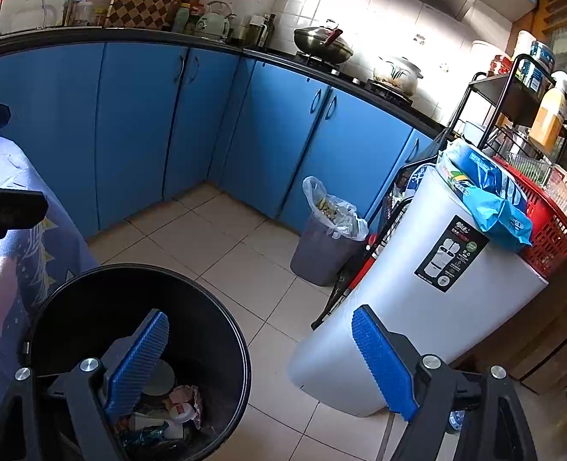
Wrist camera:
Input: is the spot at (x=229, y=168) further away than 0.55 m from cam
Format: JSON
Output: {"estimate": true}
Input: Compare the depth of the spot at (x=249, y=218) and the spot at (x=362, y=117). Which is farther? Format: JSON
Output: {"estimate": "spot at (x=249, y=218)"}
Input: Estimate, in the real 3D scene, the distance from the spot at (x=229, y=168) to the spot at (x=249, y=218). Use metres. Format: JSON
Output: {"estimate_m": 0.283}
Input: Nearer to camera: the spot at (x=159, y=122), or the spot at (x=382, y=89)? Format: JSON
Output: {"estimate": "spot at (x=159, y=122)"}
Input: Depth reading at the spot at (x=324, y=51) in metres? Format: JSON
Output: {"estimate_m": 1.082}
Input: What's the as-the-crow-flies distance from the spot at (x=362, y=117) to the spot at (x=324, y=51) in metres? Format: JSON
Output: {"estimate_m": 0.445}
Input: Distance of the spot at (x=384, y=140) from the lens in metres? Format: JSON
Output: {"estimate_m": 0.989}
